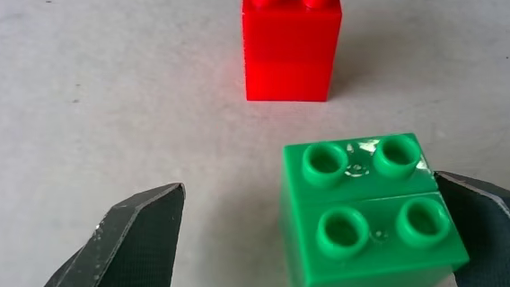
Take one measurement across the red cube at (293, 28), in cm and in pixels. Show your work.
Real size ≈ 3.0 cm
Opposite edges: (242, 28), (338, 28)
Apparent size = 338 - 242 = 96 px
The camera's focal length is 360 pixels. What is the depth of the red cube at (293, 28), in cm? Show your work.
Depth = focal length * real size / apparent size = 360 * 3.0 / 96 = 11.2 cm
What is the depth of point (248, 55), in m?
0.119
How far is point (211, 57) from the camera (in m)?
0.152
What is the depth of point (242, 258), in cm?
10.4
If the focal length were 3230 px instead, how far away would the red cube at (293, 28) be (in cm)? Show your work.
Depth = focal length * real size / apparent size = 3230 * 3.0 / 96 = 100.9 cm
